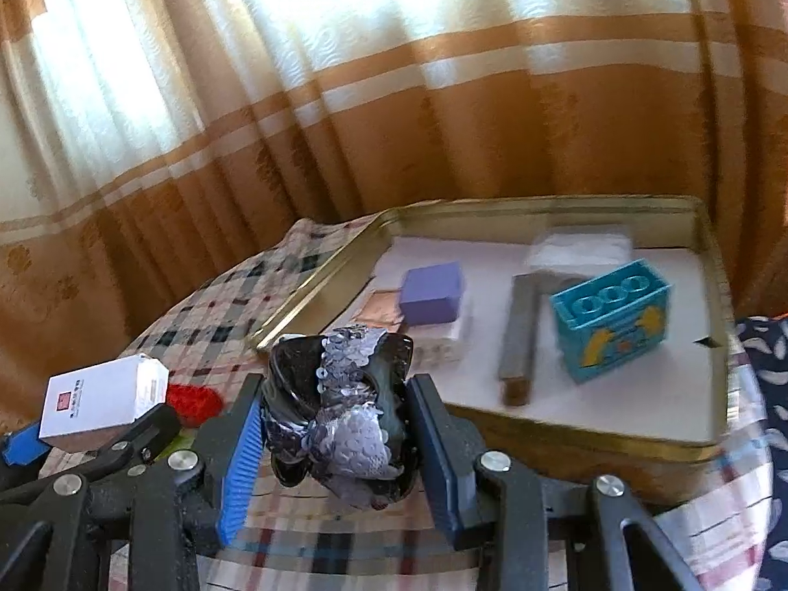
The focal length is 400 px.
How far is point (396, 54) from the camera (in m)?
0.497
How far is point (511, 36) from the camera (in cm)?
39.4
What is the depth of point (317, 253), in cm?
46.9
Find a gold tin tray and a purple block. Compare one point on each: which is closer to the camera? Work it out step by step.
Gold tin tray: pixel (649, 474), depth ≈ 10.7 cm
Purple block: pixel (429, 295), depth ≈ 24.6 cm
Comparison: 10.7 < 24.6
Answer: gold tin tray
